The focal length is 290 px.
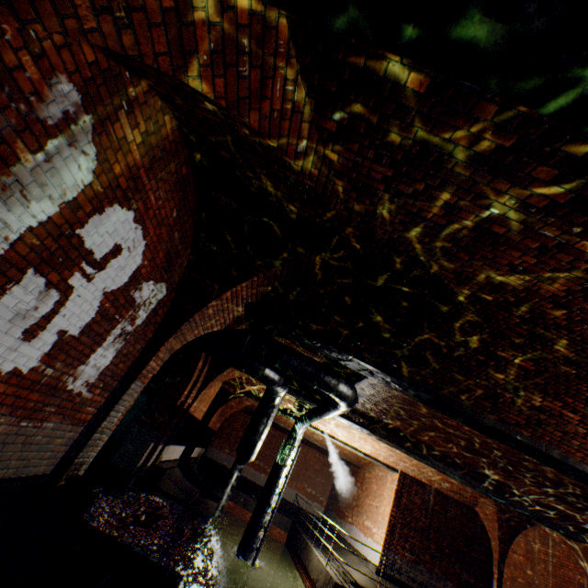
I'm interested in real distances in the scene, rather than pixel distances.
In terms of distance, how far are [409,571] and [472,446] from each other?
8301mm

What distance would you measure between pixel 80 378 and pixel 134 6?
3.96m

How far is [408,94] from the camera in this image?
207 cm

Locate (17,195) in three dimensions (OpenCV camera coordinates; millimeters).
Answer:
(-2040, -730, 2172)

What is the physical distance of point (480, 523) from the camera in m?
13.3

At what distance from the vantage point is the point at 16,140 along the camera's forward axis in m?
2.01

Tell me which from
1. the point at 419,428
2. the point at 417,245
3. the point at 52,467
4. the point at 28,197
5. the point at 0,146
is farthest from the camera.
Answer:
the point at 419,428

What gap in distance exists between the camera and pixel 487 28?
5.01ft

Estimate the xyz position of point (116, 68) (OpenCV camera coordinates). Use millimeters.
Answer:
(-1468, -1863, 2428)

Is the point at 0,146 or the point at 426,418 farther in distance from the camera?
the point at 426,418

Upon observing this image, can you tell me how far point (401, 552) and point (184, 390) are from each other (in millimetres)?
11688

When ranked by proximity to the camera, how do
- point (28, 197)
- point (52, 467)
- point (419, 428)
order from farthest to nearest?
point (419, 428) → point (52, 467) → point (28, 197)

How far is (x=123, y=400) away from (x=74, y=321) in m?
2.10

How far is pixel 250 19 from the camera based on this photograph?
197cm

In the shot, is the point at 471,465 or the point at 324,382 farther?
the point at 471,465

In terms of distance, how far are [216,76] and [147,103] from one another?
3.61 feet

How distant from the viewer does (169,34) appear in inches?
74.6

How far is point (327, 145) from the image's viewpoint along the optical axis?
2805 mm

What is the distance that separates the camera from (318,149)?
2.88 meters

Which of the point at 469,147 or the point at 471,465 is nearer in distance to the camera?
the point at 469,147

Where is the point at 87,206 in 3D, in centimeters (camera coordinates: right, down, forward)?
(-194, -83, 277)

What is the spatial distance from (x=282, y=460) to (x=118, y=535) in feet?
28.0

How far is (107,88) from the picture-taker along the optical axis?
2434mm
